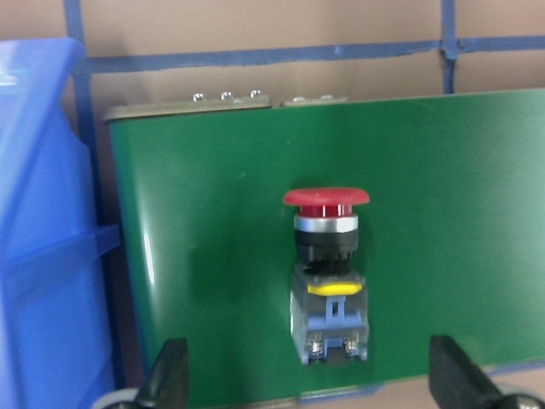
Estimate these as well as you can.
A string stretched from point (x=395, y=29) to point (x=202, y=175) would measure 17.9 cm.
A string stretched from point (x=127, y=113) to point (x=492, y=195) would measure 19.1 cm.
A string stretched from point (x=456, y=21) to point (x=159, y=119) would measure 22.1 cm.
